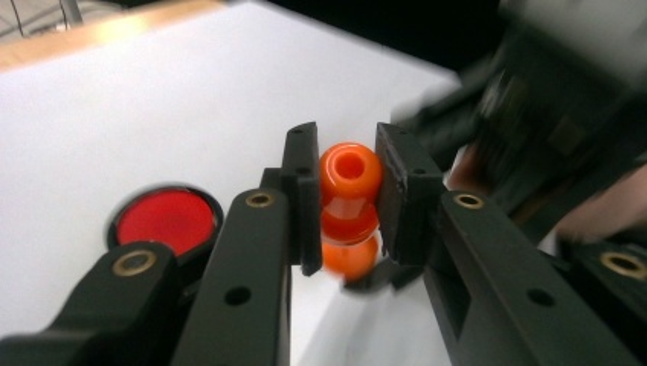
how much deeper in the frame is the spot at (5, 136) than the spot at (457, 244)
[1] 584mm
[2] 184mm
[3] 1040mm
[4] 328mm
2
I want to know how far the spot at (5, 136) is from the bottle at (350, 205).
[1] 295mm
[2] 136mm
1
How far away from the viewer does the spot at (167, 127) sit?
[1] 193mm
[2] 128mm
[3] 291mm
3
